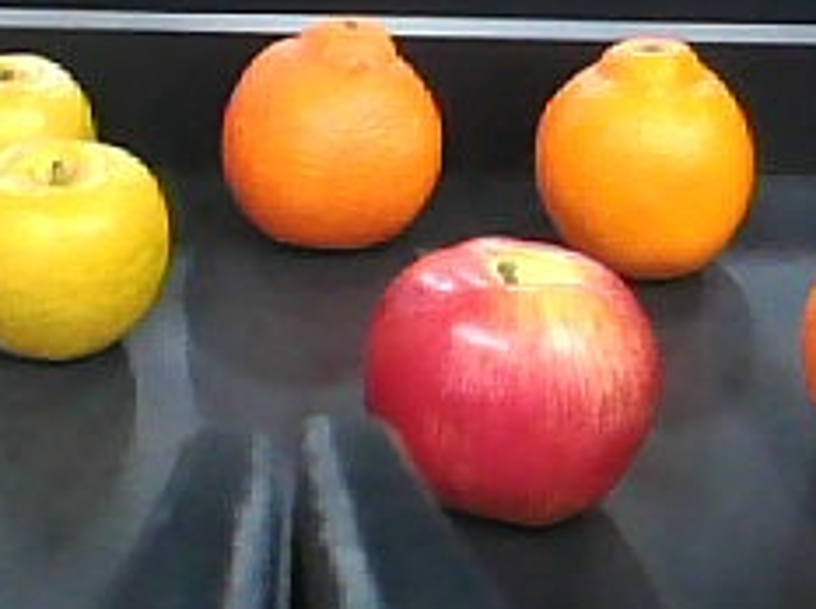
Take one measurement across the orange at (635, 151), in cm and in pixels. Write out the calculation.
True span ≈ 9.6 cm
Edges: (567, 83), (728, 244)
Span in pixels = √((728 − 567)² + (244 − 83)²) = 228 px
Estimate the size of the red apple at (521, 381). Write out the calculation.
True span ≈ 9.5 cm
Edges: (365, 381), (660, 381)
Span in pixels = 660 − 365 = 295 px
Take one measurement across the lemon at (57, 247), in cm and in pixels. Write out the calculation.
True span ≈ 8.5 cm
Edges: (57, 138), (57, 358)
Span in pixels = 358 − 138 = 220 px
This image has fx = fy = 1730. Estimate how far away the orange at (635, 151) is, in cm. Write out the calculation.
Depth = focal length × true span ÷ span in pixels = 1730 × 9.6 ÷ 228 = 72.8 cm
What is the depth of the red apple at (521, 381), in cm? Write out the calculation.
Depth = focal length × true span ÷ span in pixels = 1730 × 9.5 ÷ 295 = 55.7 cm
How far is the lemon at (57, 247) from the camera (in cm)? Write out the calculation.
Depth = focal length × true span ÷ span in pixels = 1730 × 8.5 ÷ 220 = 66.8 cm
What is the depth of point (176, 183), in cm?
80.6
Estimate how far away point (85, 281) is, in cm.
62.9
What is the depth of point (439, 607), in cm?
9.1
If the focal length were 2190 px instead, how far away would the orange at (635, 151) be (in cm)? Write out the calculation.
Depth = focal length × true span ÷ span in pixels = 2190 × 9.6 ÷ 228 = 92.2 cm
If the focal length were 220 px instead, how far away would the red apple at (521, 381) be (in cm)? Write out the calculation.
Depth = focal length × true span ÷ span in pixels = 220 × 9.5 ÷ 295 = 7.1 cm
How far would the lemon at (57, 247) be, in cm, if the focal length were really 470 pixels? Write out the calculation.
Depth = focal length × true span ÷ span in pixels = 470 × 8.5 ÷ 220 = 18.2 cm
